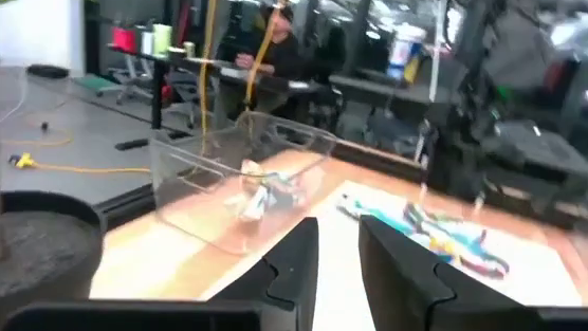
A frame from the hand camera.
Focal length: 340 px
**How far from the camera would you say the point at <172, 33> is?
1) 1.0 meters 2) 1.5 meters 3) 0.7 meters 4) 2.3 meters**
4) 2.3 meters

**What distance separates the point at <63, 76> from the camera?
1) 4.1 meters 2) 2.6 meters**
1) 4.1 meters

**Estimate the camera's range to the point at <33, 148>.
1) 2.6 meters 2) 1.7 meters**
1) 2.6 meters

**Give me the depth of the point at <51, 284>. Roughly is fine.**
0.2 meters

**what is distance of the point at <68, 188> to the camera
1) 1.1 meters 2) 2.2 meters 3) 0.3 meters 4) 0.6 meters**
2) 2.2 meters

